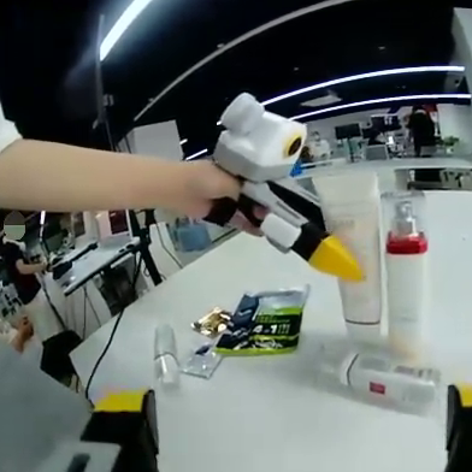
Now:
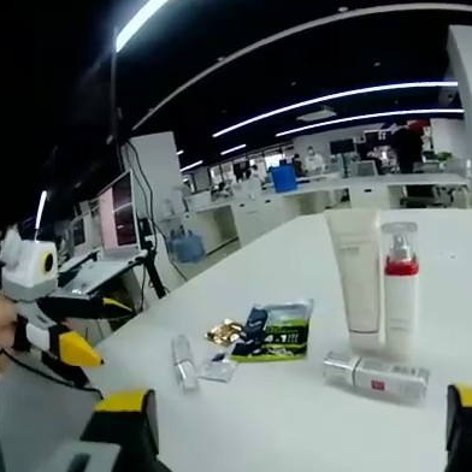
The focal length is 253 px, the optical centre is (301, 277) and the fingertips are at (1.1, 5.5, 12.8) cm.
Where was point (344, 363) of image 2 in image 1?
[339, 359]
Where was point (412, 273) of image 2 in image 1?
[419, 252]
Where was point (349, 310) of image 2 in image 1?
[346, 295]
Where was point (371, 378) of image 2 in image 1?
[370, 378]
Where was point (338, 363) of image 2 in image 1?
[332, 359]
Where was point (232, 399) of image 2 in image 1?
[216, 397]
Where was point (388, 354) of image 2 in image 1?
[391, 350]
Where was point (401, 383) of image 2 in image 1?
[405, 387]
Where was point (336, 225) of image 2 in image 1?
[329, 194]
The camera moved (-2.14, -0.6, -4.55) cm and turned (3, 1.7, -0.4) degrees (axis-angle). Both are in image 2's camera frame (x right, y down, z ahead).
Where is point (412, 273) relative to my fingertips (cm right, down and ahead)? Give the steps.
Same point in image 1: (419, 252)
Lens distortion: too large to triangulate
Depth ~ 24.2 cm
Right of the camera ~ 11.4 cm
Down from the camera ~ -0.4 cm
Offset = (right, down, depth) - fingertips = (11.4, -0.4, 24.2) - (1.1, 5.5, 12.8) = (10.3, -5.9, 11.4) cm
Would closing now pinch that exact spot? no
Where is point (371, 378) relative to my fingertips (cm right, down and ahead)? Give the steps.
Same point in image 1: (370, 378)
Lens distortion: significant, but it mostly cancels in the depth
With the camera's turn undone = (370, 378) rotated by (-3, -1.7, 0.4) degrees = (363, 393)
Shift in y = 393 - 378 = 15 px
Pixels from centre = 393 - 277 = 116 px
Depth = (focal length * move down - pixels from centre * move ahead) / shift = (253 * (-0.6) - 116 * (-4.55)) / 15 = (-151.8 - (-527.8)) / 15 = 376 / 15 = 25.1 cm
Right of the camera ~ 7.6 cm
Down from the camera ~ 10.9 cm
Offset = (right, down, depth) - fingertips = (7.6, 10.9, 25.1) - (1.1, 5.5, 12.8) = (6.5, 5.4, 12.3) cm
Would closing now pinch that exact spot? no
